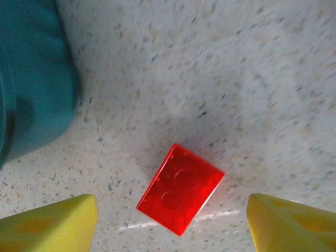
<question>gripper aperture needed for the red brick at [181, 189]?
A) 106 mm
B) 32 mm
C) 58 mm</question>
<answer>B)</answer>
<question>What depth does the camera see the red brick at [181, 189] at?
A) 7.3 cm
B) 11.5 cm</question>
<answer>B)</answer>
